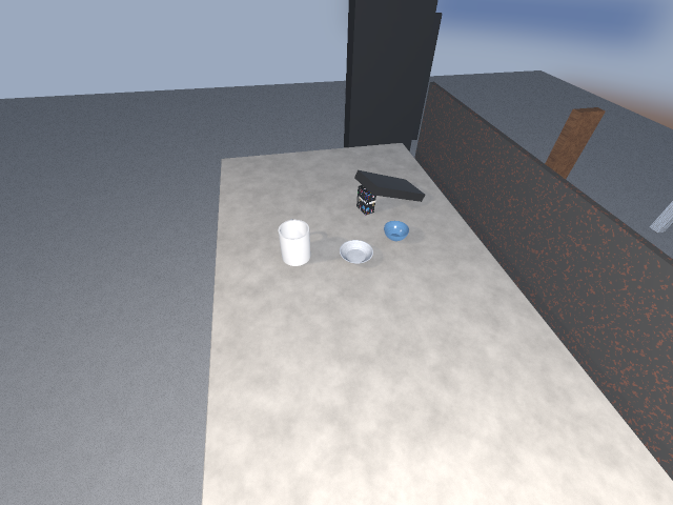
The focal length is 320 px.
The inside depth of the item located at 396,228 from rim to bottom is 3.7 centimeters.
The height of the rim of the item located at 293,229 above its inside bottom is 10.2 centimeters.
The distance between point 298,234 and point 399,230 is 33.7 centimeters.
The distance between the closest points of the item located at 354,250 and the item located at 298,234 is 8.8 centimeters.
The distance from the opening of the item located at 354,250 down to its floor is 2.0 centimeters.
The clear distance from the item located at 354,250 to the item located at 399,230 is 7.1 centimeters.
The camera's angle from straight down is 46 deg.
